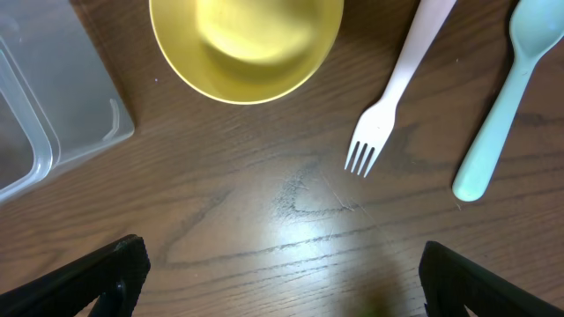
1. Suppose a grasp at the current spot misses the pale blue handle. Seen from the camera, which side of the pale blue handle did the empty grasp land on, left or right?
left
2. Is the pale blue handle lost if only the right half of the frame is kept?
no
